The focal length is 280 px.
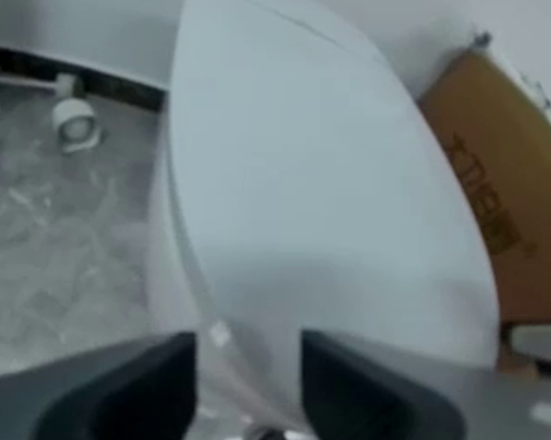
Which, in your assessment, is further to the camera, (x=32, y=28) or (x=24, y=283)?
(x=32, y=28)

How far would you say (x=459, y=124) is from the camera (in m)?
0.68

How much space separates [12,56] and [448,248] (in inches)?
44.18

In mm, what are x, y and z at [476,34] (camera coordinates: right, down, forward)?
(558, -489, 577)

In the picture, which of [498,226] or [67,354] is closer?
[67,354]

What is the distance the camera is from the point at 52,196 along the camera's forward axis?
20.51 inches

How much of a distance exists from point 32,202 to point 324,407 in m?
0.70

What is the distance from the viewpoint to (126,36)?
595 millimetres

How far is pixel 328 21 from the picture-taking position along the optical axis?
0.45 m

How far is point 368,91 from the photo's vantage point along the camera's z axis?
35.1cm

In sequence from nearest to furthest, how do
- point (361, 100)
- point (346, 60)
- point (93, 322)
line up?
point (361, 100) < point (346, 60) < point (93, 322)

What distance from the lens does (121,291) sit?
1.692ft

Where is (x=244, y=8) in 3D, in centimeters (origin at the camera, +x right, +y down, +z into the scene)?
(-3.6, -28.0, 30.7)

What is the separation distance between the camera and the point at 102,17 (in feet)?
1.76

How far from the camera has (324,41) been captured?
0.38 m

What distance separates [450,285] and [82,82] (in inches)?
38.65

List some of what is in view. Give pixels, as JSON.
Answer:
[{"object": "lid", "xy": [300, 183]}]

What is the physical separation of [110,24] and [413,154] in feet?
2.58
